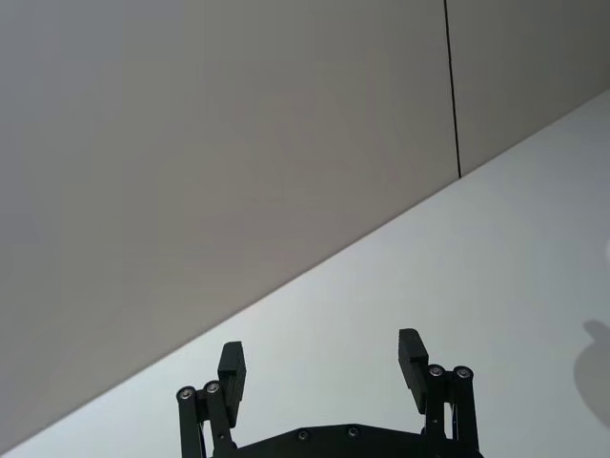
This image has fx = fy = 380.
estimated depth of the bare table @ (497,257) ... 38.5 centimeters
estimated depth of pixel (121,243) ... 32.4 centimeters
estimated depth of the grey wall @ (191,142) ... 33.1 centimeters
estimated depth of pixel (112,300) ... 33.3 centimeters
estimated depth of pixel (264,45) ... 34.0 centimeters
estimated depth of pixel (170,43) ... 30.1 centimeters
